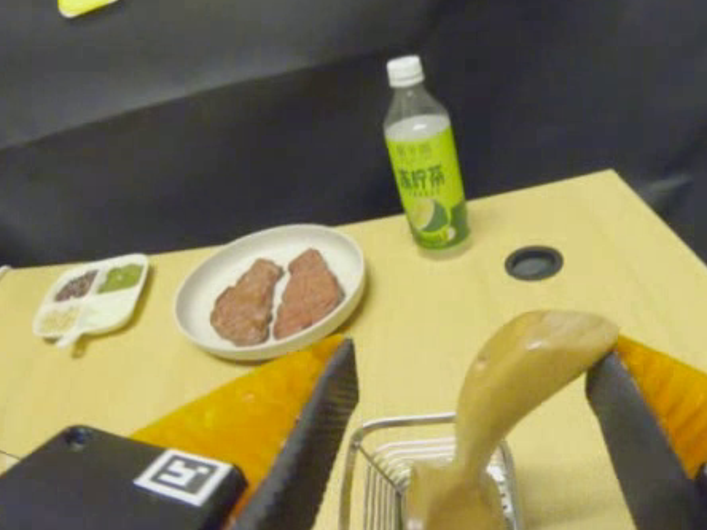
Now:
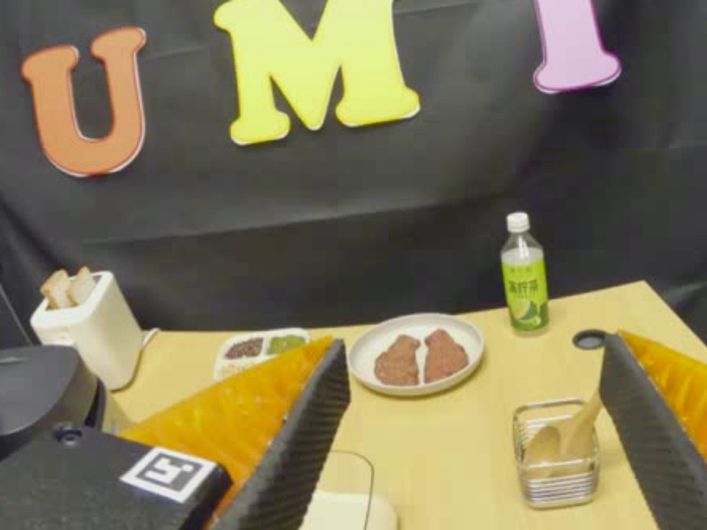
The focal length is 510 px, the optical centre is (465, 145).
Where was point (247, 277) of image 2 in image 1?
[92, 193]
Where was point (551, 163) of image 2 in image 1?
[474, 6]
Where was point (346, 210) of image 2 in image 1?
[195, 90]
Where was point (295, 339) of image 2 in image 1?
[133, 270]
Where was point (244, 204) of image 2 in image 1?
[82, 94]
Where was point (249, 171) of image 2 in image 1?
[85, 51]
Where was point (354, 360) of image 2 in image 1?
[189, 300]
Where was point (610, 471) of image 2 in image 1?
[572, 517]
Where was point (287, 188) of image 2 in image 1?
[129, 66]
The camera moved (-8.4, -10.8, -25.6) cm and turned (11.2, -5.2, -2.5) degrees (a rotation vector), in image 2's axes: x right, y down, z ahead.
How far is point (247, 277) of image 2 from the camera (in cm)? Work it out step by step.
Match in image 1: (92, 193)
Lens distortion: too large to triangulate
Depth by eye: about 88.1 cm
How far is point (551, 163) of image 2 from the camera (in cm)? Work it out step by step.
Match in image 1: (474, 6)
Lens distortion: too large to triangulate
Depth by eye: about 92.4 cm
